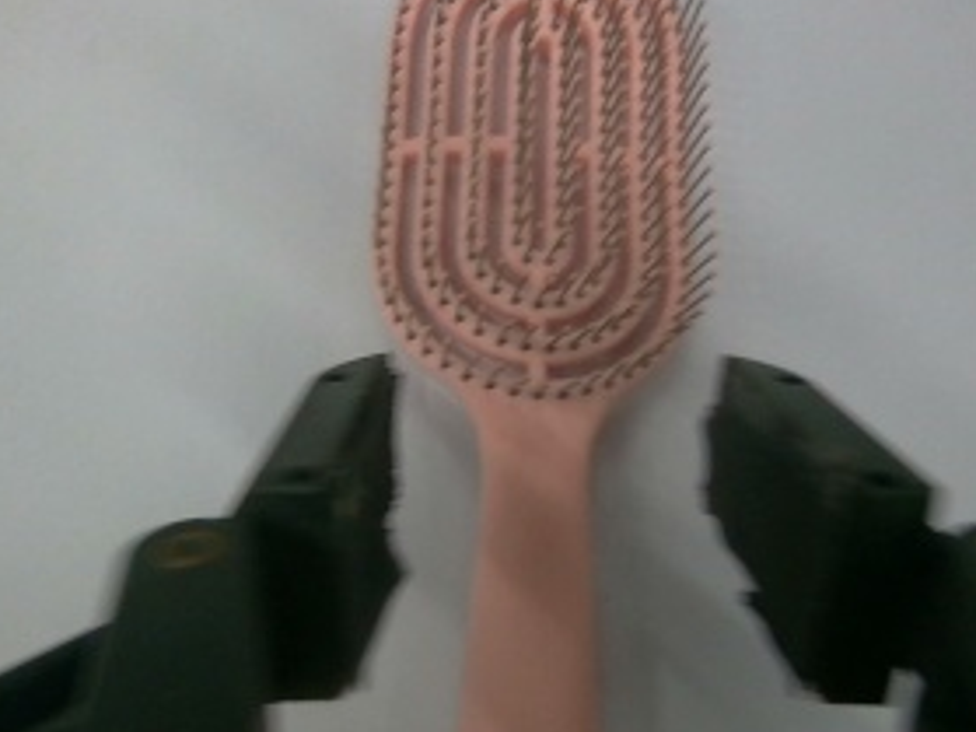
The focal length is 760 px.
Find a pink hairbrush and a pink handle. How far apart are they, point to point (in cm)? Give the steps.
Pink hairbrush: at (543, 211), depth ≈ 16.4 cm
Pink handle: at (533, 716), depth ≈ 13.5 cm
Gap in the image plane ≈ 9.6 cm
Depth gap = 16.4 − 13.5 = 2.9 cm
Straight-line distance = √(gap in the image plane² + depth gap²) = √(9.6² + 2.9²) = 10.0 cm
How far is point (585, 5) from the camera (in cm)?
17.2
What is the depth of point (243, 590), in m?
0.064
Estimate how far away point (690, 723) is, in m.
0.158
